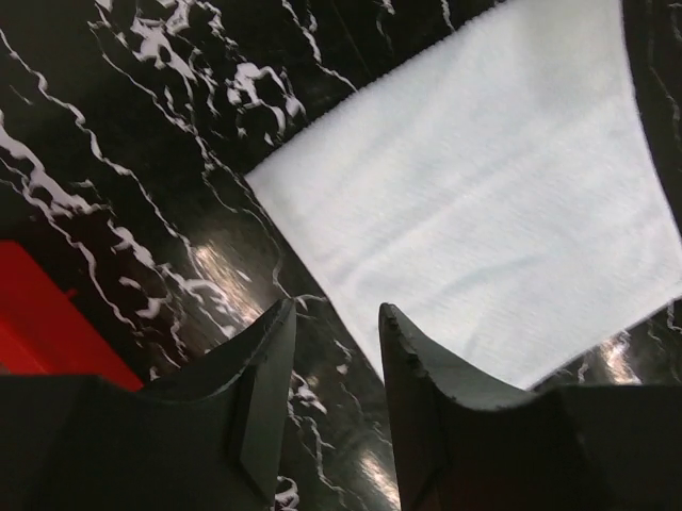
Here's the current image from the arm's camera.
Q: Is the towel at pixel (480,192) found on the right side of the jaws from the camera's view? Return a boolean.
A: True
Q: Give the along-axis distance from the fingertip plane to the towel. Use a full sentence.
A: Along where the gripper points, the separation between its tips and the towel is 0.130 m.
